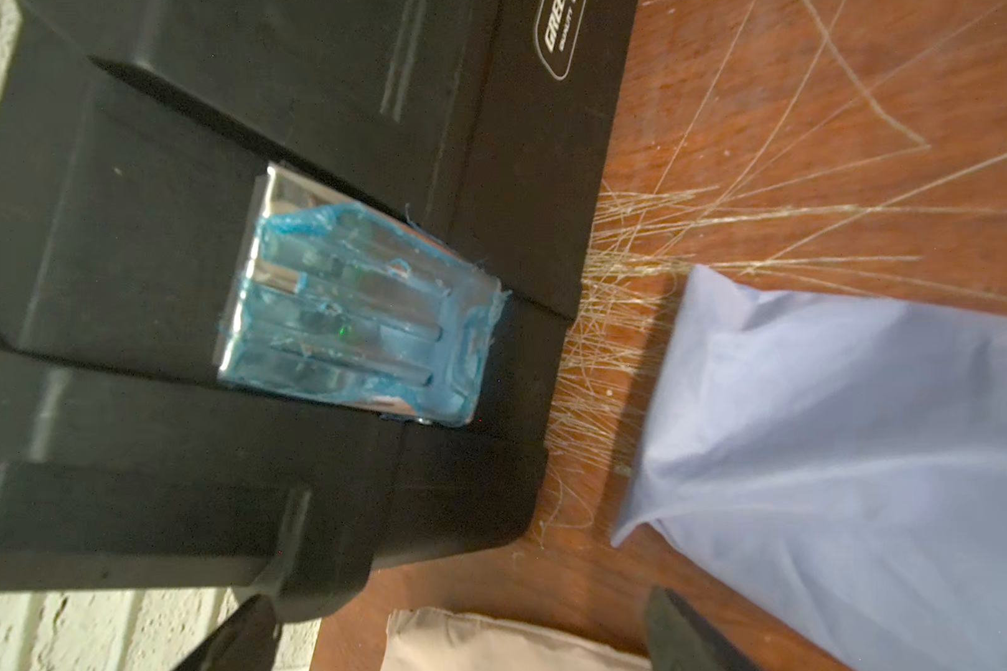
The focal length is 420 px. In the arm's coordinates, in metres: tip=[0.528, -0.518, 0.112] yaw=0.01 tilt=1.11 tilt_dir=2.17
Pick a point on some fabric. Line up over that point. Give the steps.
Fabric: at (854, 464)
Going straight down, the gripper lands at: (649, 581)
Offset right in the picture ≈ 0.065 m
Offset up in the picture ≈ 0.029 m
Picture right, in the arm's axes = (cos(yaw), sin(yaw)) = (cos(0.01), sin(0.01)) = (1.000, 0.010)
Picture up, in the arm's axes = (-sin(yaw), cos(yaw)) = (-0.010, 1.000)
Move = offset right * picture right + offset up * picture up = 0.065 * (1.000, 0.010) + 0.029 * (-0.010, 1.000) = (0.065, 0.030) m
Goal = tip + move = (0.528, -0.518) + (0.065, 0.030) = (0.593, -0.488) m
Length of the move = sqrt(0.065^2 + 0.030^2) = 0.072 m
Lined up already (within 0.02 m)? 0.072 >= 0.02, so no
